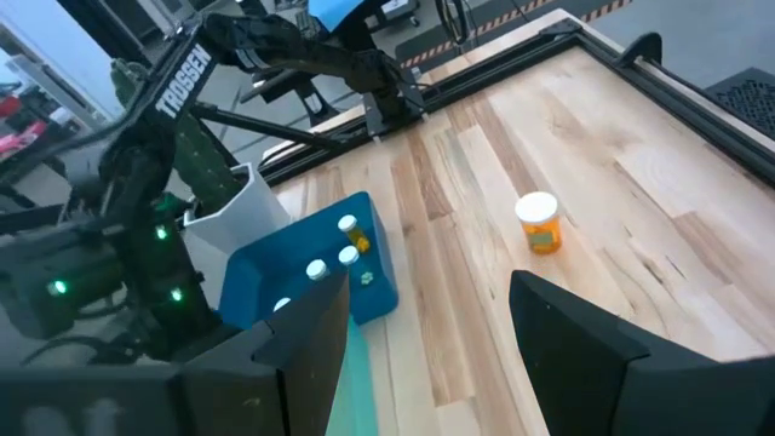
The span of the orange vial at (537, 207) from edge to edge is 40 mm.
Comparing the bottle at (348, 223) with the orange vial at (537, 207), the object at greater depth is the bottle.
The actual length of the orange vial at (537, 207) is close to 73 mm.
